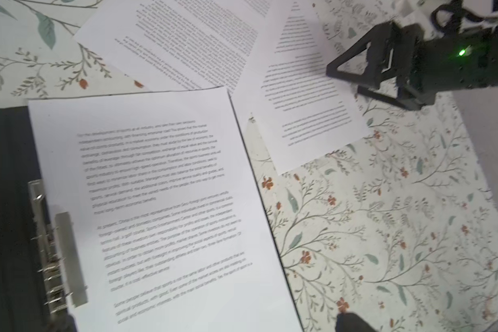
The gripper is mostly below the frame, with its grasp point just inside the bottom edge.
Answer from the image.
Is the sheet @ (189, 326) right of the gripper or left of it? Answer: Left
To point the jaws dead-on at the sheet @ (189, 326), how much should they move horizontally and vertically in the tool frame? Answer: 1.8 cm to the left, then 14.7 cm down
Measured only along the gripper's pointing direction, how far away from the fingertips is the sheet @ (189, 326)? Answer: 10.7 cm
